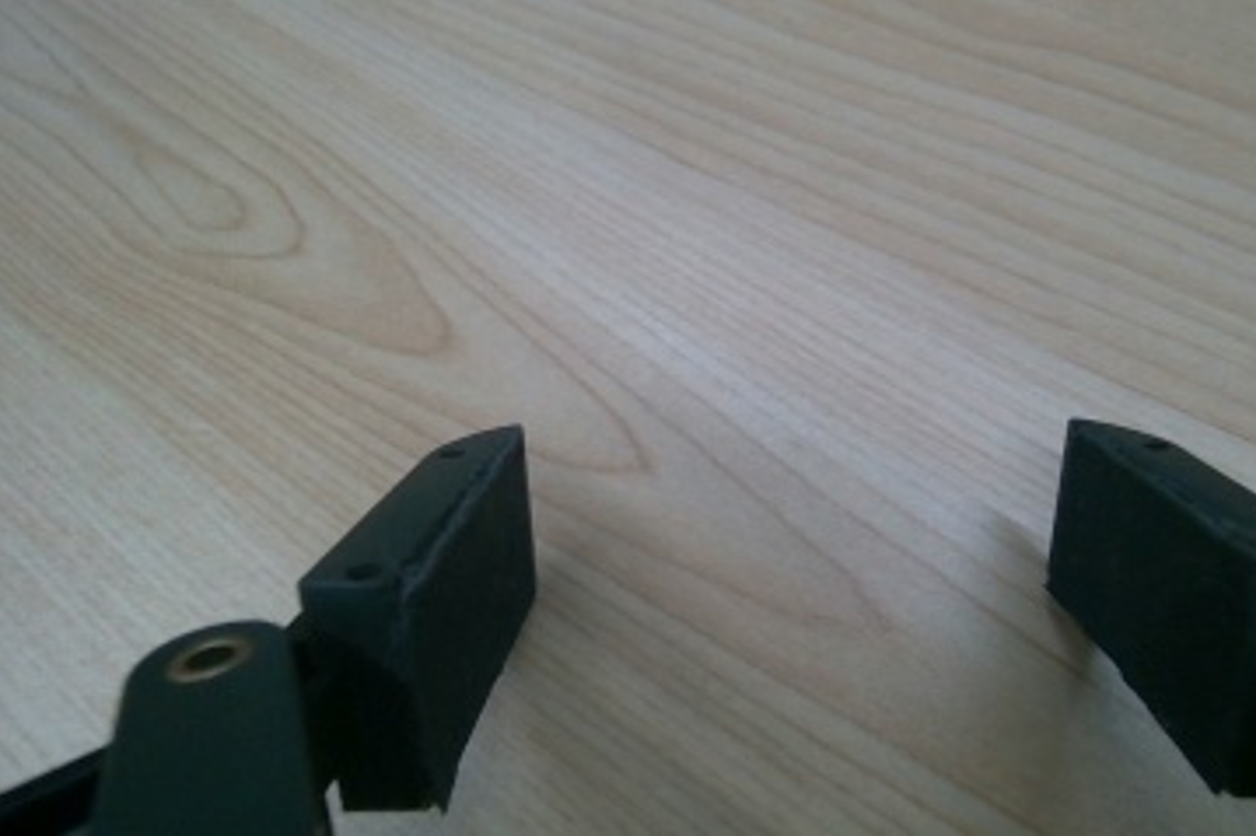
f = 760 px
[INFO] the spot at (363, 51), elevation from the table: 0.0 centimeters.
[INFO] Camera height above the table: 10.3 centimeters.
